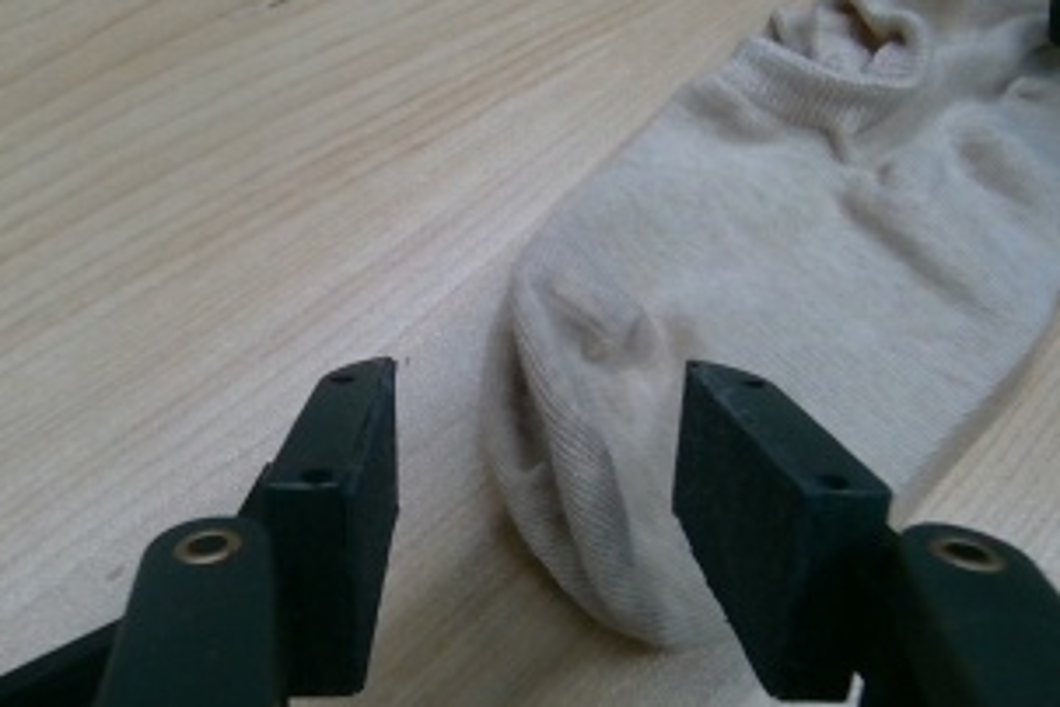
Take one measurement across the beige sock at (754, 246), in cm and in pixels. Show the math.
Actual size ≈ 9.1 cm
Endpoints: (645, 129), (949, 454)
Size in the image = √((949 - 645)² + (454 - 129)²) = 445 px
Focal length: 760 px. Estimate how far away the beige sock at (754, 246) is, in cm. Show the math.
Distance = focal length · actual size / size in the image = 760 · 9.1 / 445 = 15.5 cm
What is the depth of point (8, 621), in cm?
12.0
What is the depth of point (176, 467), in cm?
13.4
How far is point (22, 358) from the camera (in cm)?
14.3
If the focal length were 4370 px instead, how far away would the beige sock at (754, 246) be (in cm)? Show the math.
Distance = focal length · actual size / size in the image = 4370 · 9.1 / 445 = 89.4 cm
